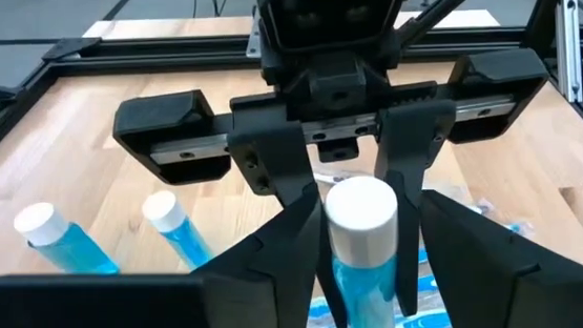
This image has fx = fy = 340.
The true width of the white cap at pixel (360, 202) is 2.0 cm.
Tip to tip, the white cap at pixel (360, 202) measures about 2.8 cm.
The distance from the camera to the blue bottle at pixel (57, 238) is 23.3 cm.
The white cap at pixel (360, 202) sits 10.6 cm from the camera.
